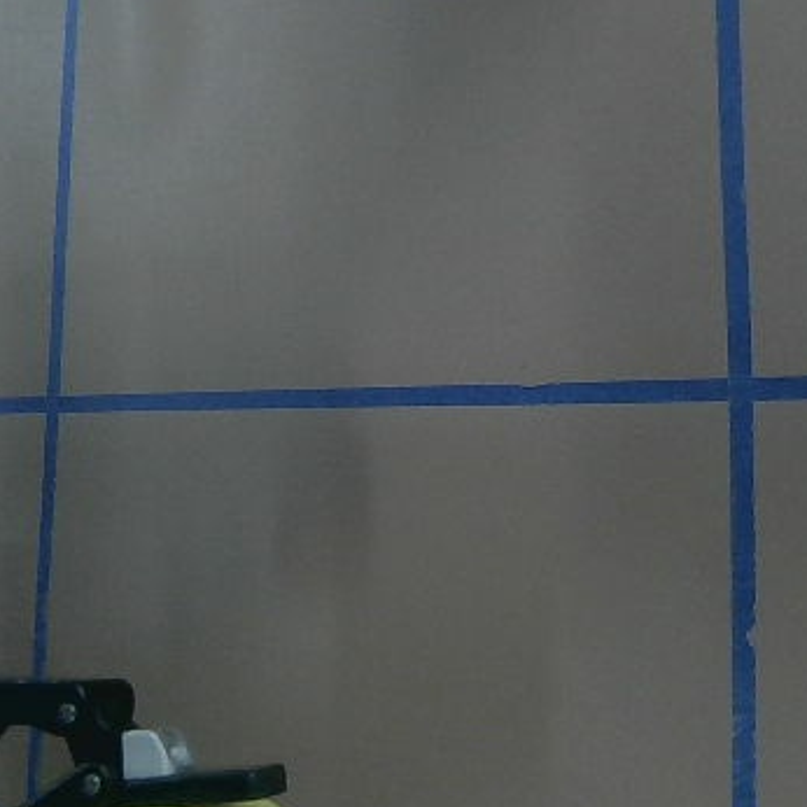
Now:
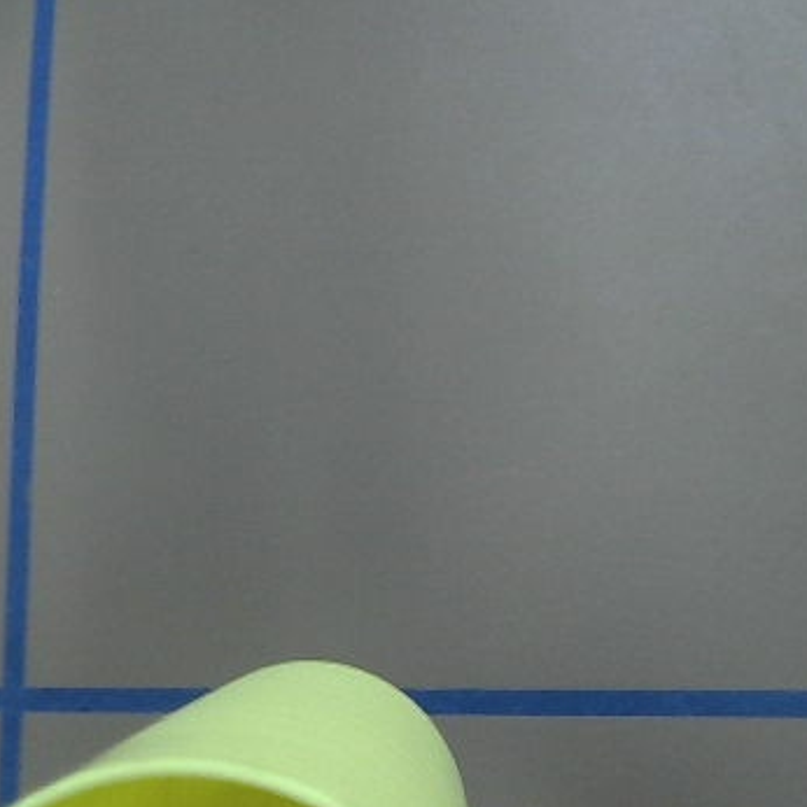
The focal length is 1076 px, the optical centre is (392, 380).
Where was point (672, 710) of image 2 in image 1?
out of view
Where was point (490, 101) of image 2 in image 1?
out of view
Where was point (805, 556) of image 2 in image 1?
out of view
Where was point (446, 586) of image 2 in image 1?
out of view
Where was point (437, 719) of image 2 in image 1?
out of view
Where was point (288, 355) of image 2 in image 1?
out of view
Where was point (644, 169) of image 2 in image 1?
out of view
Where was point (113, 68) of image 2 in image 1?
out of view
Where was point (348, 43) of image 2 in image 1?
out of view
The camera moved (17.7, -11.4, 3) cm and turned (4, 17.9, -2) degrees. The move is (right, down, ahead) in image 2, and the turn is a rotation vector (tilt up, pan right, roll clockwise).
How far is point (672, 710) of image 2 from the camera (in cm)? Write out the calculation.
In image 1: out of view, so can't triangulate
Estimated depth ≈ 41.3 cm
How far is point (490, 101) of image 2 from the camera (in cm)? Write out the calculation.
In image 1: out of view, so can't triangulate
Estimated depth ≈ 46.2 cm
